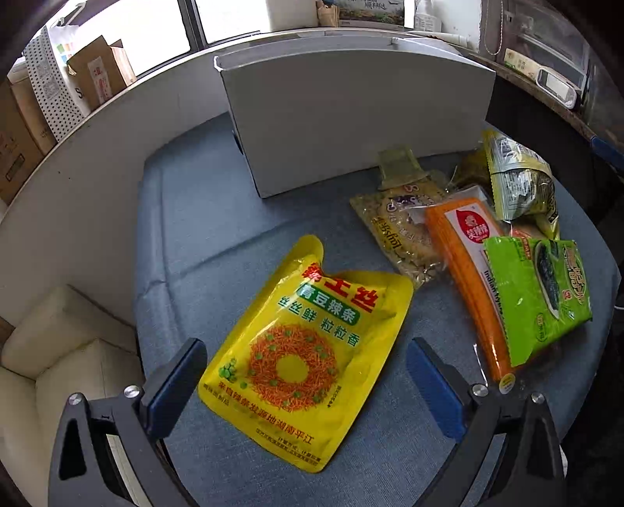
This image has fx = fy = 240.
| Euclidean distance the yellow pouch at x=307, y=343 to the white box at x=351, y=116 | 16.9 cm |
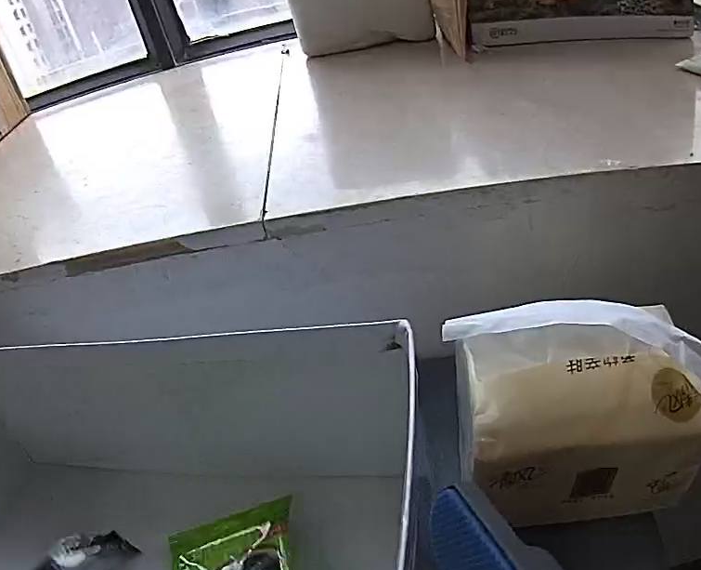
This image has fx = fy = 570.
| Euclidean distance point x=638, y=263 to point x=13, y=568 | 46.4 cm |
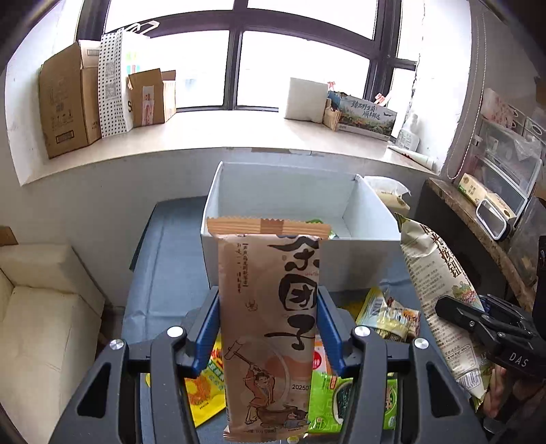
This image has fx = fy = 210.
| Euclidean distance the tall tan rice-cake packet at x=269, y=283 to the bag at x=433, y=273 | 14.3 cm |
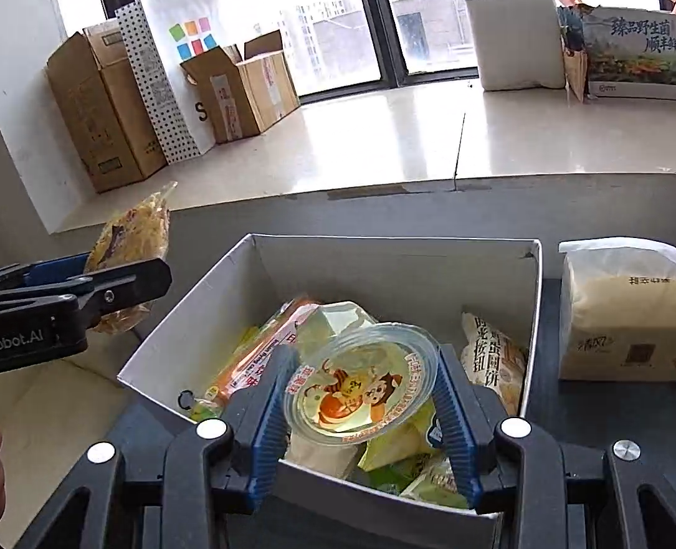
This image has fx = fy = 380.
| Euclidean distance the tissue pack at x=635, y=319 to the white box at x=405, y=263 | 19.9 cm |
